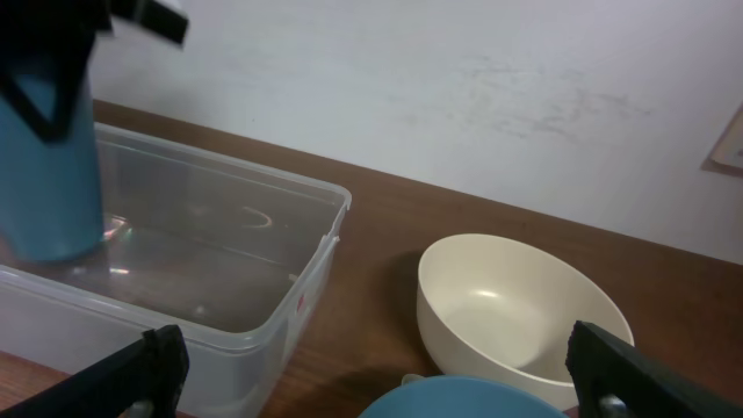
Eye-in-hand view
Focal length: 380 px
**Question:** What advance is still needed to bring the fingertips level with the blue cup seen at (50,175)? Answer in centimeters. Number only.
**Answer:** 19.6

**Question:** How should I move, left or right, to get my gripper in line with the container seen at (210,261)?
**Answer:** left

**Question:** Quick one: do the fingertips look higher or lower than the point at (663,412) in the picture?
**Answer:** higher

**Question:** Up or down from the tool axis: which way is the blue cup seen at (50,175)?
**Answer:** down

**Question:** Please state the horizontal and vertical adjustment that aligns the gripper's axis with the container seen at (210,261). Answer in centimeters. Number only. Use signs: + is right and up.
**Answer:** (-15.6, -13.0)

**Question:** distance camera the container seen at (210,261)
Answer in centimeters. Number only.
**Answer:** 36.9

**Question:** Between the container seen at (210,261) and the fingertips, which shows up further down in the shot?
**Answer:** the fingertips

